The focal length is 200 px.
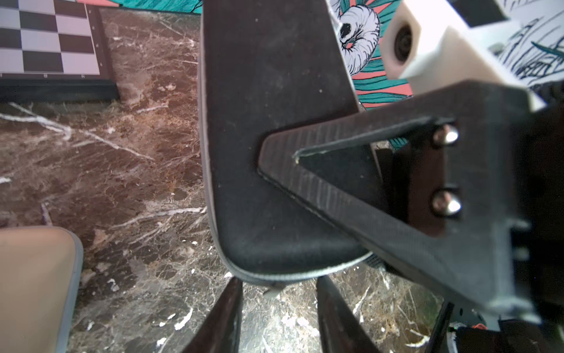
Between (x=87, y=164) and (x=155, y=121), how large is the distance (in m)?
0.096

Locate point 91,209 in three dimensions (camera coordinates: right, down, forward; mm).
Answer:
(-204, 40, 218)

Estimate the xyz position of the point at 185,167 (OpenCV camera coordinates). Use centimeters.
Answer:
(-12.9, -0.5, 28.0)

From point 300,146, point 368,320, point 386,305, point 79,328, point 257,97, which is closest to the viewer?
point 300,146

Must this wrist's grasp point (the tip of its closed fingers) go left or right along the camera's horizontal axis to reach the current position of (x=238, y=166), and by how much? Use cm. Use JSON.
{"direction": "left", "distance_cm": 1.7}

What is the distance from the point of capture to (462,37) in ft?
0.311

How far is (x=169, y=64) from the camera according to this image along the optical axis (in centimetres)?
34.7

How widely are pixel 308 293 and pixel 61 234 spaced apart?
278 mm

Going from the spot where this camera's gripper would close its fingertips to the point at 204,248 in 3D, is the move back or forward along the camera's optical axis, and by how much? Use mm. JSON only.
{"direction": "forward", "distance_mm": 150}

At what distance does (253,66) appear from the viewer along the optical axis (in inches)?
4.13

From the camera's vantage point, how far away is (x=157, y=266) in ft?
0.720

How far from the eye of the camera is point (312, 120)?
9.5 cm

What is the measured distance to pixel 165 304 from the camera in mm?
209

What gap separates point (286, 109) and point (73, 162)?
10.87 inches

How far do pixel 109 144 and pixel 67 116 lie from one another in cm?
5.7

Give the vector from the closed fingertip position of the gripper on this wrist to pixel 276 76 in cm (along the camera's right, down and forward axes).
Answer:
(0.0, -9.7, 0.8)

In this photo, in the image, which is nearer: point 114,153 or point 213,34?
point 213,34

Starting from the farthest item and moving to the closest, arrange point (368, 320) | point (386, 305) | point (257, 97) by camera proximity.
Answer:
point (386, 305) → point (368, 320) → point (257, 97)

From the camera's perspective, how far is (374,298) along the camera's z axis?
30.8cm

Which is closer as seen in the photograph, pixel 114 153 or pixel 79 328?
pixel 79 328

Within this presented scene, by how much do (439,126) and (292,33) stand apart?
0.089 m

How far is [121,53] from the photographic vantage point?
0.317m

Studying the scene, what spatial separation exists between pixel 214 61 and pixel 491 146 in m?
0.116

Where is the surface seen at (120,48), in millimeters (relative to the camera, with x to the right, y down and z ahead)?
(-253, -186, 320)

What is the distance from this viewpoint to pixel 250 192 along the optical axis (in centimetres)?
8.2

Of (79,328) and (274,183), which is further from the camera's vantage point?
(79,328)

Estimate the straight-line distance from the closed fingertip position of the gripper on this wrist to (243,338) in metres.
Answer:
0.182
